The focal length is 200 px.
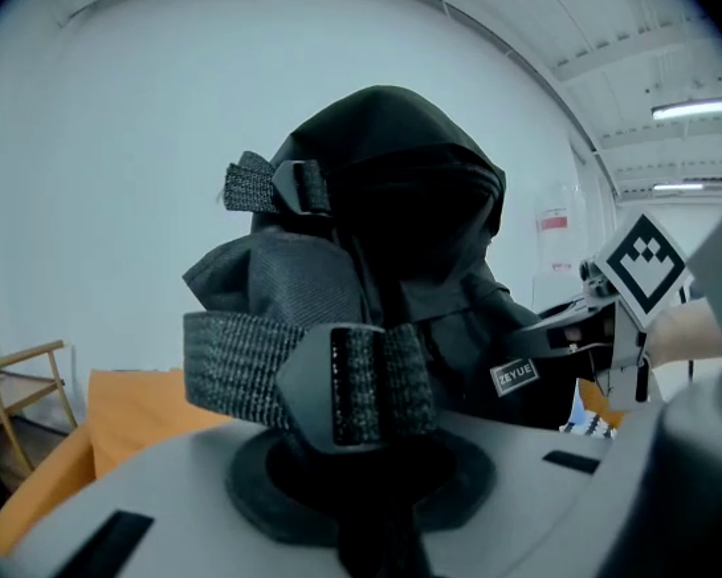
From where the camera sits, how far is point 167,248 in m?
0.378

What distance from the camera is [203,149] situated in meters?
0.383

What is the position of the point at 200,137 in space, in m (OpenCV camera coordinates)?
(-0.423, -0.421, 0.375)

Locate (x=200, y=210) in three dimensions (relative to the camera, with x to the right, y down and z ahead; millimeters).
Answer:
(-400, -206, 403)

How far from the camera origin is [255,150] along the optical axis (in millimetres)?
435

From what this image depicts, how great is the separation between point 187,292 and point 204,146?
15.51 inches

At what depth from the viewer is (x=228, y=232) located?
435 millimetres

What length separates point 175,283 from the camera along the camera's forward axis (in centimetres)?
39.3

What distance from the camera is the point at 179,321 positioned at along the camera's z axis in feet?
1.317

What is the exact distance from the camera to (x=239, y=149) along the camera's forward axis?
16.50 inches

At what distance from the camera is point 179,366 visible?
402 mm

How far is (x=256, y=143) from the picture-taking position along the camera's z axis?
1.422 feet

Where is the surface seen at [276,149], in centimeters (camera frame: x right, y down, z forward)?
(-22.2, -38.1, 45.4)
